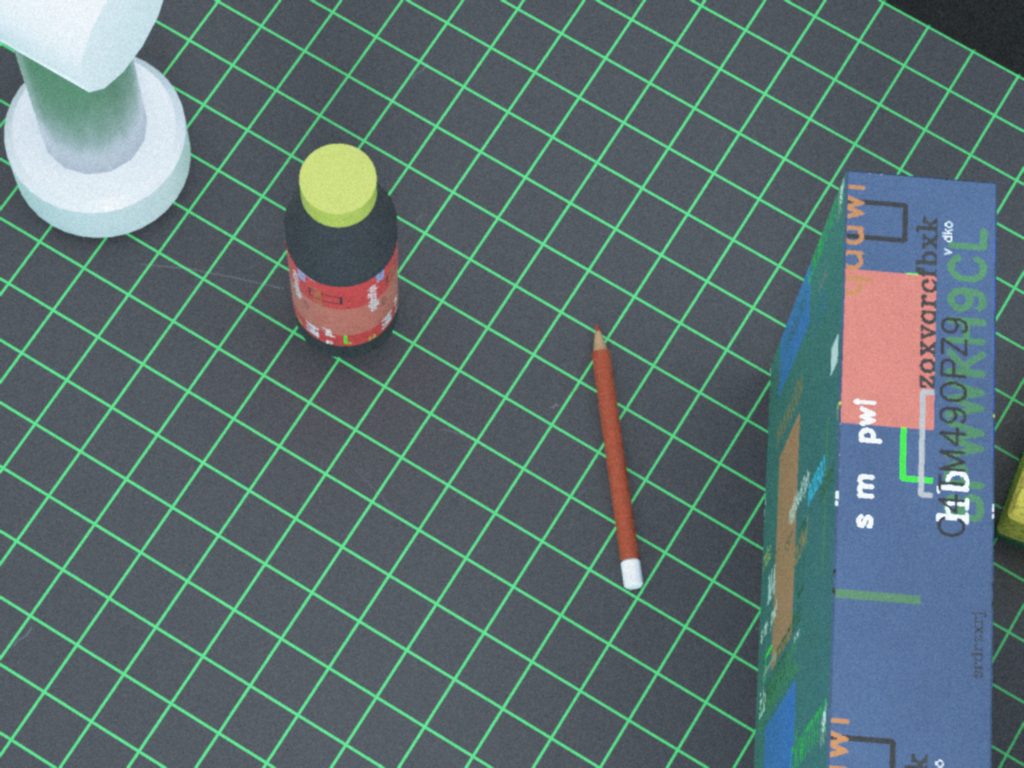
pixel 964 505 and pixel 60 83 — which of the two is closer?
pixel 964 505

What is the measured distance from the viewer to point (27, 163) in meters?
1.092

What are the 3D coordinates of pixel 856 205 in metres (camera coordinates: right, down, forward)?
(0.125, -0.065, 0.912)

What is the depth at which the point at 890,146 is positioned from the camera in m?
1.149

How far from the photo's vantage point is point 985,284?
0.904 m

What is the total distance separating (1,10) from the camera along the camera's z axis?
0.959 metres

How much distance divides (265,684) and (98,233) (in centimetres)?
21.5

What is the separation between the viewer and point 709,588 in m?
1.075

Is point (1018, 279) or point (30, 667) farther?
point (1018, 279)

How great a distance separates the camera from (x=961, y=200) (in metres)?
0.915

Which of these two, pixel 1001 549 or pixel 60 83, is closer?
pixel 60 83

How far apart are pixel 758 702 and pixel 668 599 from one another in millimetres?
59

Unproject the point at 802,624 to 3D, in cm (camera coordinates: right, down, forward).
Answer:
(10.8, 8.9, 93.4)

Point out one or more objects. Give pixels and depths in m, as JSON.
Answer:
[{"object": "pen", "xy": [616, 463], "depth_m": 1.084}]

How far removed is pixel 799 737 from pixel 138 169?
1.275 feet

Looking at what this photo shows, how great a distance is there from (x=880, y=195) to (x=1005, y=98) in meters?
0.270

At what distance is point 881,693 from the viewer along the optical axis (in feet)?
2.792

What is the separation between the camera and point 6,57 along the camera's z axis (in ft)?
3.765
